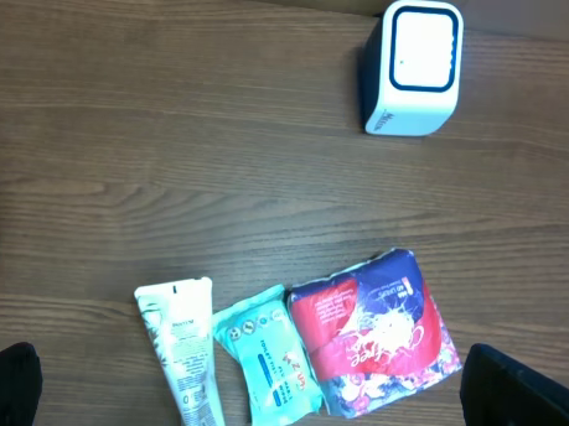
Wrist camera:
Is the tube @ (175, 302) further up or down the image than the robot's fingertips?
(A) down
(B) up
(B) up

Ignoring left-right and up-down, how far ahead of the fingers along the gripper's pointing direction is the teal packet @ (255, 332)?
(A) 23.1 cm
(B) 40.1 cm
(A) 23.1 cm

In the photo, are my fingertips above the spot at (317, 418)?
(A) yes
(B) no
(A) yes

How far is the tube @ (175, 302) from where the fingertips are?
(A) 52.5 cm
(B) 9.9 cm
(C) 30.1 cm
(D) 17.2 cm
(C) 30.1 cm

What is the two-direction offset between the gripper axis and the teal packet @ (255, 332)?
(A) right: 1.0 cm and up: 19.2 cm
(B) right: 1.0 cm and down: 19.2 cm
(B) right: 1.0 cm and down: 19.2 cm

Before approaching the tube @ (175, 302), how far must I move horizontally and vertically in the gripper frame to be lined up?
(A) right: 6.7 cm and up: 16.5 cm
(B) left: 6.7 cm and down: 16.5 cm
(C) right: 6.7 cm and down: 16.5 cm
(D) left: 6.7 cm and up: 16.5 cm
(B) left: 6.7 cm and down: 16.5 cm

